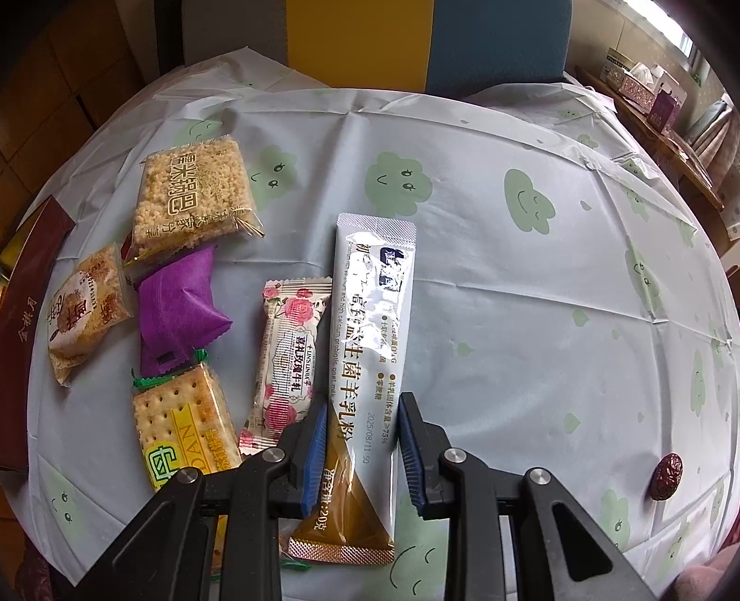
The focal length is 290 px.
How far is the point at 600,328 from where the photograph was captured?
0.139 meters

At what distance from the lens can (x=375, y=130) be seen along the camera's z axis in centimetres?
20.9

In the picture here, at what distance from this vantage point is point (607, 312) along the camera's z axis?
0.144 meters

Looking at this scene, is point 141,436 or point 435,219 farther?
point 435,219

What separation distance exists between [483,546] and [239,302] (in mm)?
145

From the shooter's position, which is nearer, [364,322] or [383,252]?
[364,322]

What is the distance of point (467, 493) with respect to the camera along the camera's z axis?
0.058 m

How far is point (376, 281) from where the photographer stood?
13.3 centimetres

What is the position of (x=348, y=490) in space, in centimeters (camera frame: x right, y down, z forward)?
(-0.8, 7.4, 9.4)

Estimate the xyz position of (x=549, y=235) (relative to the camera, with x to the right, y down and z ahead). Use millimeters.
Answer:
(125, -48, 169)

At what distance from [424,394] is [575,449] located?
93 millimetres

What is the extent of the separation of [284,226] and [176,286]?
7.3 centimetres

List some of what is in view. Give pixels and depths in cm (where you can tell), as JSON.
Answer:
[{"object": "rose-print packet", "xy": [290, 357], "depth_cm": 11.6}, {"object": "soda cracker packet", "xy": [181, 428], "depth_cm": 9.2}, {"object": "long silver sachet", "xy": [373, 301], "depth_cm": 12.8}, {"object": "red date", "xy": [666, 474]}, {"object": "cluttered shelf", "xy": [649, 101]}, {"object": "purple packet", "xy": [174, 311], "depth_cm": 10.7}]

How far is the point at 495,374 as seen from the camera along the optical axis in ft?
0.418

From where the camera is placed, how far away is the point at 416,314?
0.459 feet

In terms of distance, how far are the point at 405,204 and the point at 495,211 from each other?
0.062 metres

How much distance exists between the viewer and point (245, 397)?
11.7 cm

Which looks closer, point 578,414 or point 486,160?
point 578,414
